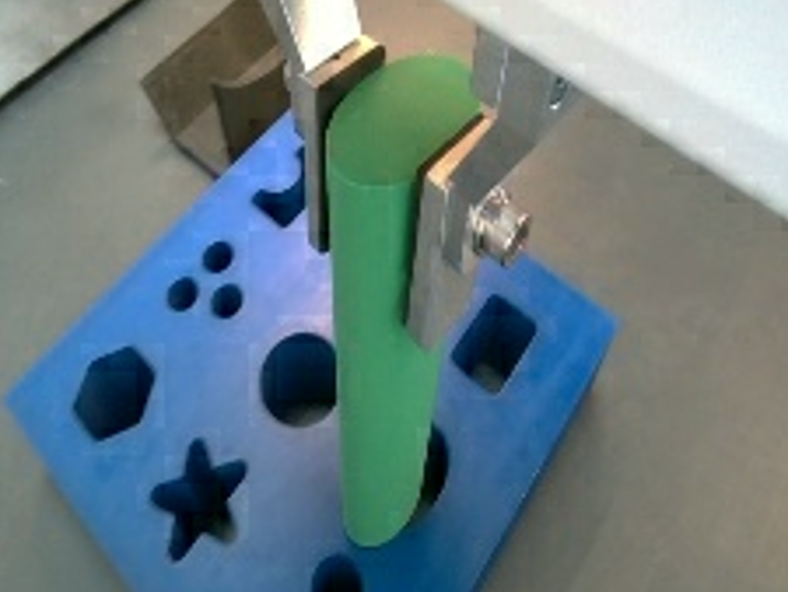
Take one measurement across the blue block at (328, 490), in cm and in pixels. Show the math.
Real size ≈ 23.6 cm
Opposite edges: (63, 339), (480, 577)
Size in the image = √((480 − 63)² + (577 − 339)²) = 480 px
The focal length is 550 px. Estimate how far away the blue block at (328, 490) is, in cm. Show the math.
Distance from the camera = focal length × real size / size in the image = 550 × 23.6 / 480 = 27.0 cm
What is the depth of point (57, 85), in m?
0.48
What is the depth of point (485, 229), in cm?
11.1
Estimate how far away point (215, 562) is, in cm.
24.3
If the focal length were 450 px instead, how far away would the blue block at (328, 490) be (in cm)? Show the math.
Distance from the camera = focal length × real size / size in the image = 450 × 23.6 / 480 = 22.1 cm
